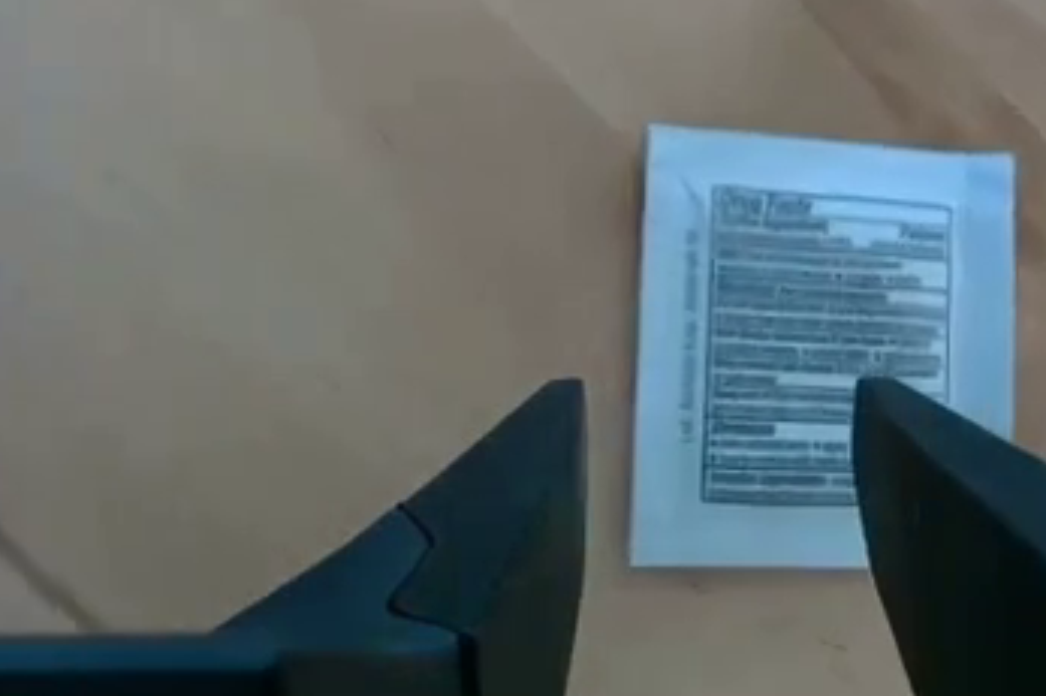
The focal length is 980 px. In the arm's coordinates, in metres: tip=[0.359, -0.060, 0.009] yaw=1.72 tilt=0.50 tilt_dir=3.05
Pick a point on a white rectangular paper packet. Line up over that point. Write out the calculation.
White rectangular paper packet: pixel (824, 245)
Spot straight below the gripper: (712, 426)
Error right in the picture ≈ 0.016 m
Error up in the picture ≈ 0.024 m
Picture right, in the arm's axes = (cos(yaw), sin(yaw)) = (cos(1.72), sin(1.72)) = (-0.149, 0.989)
Picture up, in the arm's axes = (-sin(yaw), cos(yaw)) = (-0.989, -0.149)
Move = error right * picture right + error up * picture up = 0.016 * (-0.149, 0.989) + 0.024 * (-0.989, -0.149) = (-0.026, 0.012) m
New position = tip + move = (0.359, -0.060) + (-0.026, 0.012) = (0.333, -0.048) m
Distance to move = sqrt((-0.026)^2 + 0.012^2) = 0.029 m
Already lined up (within 0.02 m)? 0.029 >= 0.02, so no
